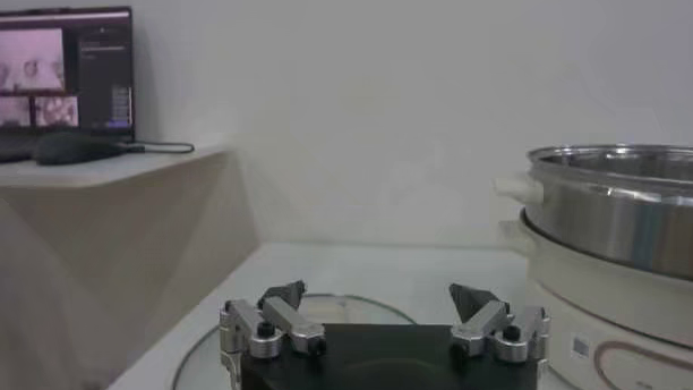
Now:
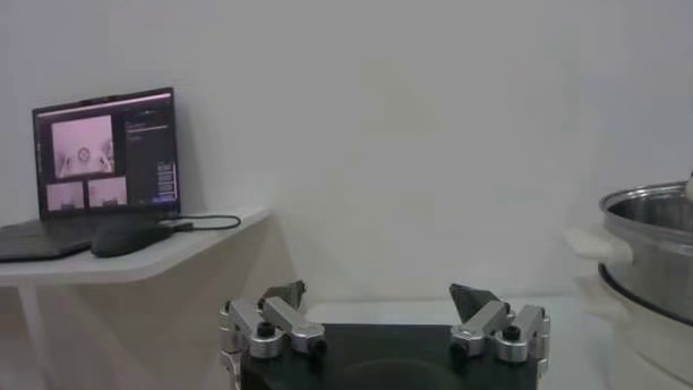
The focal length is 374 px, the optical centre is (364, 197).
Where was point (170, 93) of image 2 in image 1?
[128, 12]
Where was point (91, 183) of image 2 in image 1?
[38, 100]
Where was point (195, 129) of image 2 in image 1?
[154, 55]
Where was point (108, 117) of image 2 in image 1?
[58, 31]
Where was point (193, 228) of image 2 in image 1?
[145, 150]
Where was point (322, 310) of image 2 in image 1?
[274, 251]
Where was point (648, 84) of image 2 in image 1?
[598, 56]
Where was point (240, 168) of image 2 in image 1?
[200, 100]
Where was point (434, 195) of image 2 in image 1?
[390, 145]
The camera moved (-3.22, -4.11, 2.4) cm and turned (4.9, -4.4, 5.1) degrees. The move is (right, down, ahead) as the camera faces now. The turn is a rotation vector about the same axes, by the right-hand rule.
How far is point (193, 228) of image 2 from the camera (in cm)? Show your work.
In image 1: (145, 150)
Lens distortion: small
Without the rotation = (145, 150) rotated by (-4.9, 4.4, -5.1) degrees = (181, 201)
Shift in y = 201 - 228 = -27 px
Pixels from centre = 201 - 197 = 4 px
Depth = (focal length * move down - pixels from centre * move ahead) / shift = (374 * (-4.11) - 4 * 2.4) / (-27) = (-1537.14 - 9.6) / (-27) = -1546.74 / (-27) = 57.3 cm
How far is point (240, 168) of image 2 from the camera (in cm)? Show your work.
In image 1: (200, 100)
Lens distortion: small
Without the rotation = (200, 100) rotated by (-4.9, 4.4, -5.1) degrees = (229, 149)
Shift in y = 149 - 168 = -19 px
Pixels from centre = 149 - 197 = -48 px
Depth = (focal length * move down - pixels from centre * move ahead) / shift = (374 * (-4.11) - (-48) * 2.4) / (-19) = (-1537.14 - (-115.2)) / (-19) = -1421.94 / (-19) = 74.8 cm
